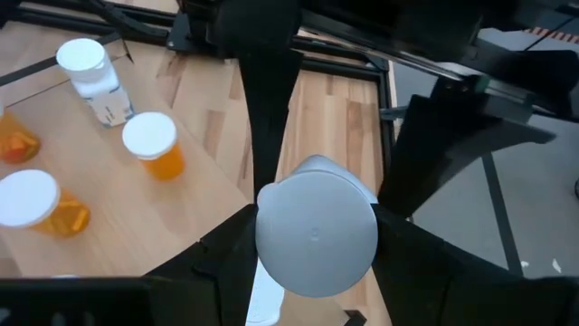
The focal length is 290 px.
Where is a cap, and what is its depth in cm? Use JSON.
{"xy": [29, 186], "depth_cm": 22.4}
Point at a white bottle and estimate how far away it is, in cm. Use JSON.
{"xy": [83, 60], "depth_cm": 26.0}
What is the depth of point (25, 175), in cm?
22.7
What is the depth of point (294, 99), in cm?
56.6
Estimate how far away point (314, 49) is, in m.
0.613
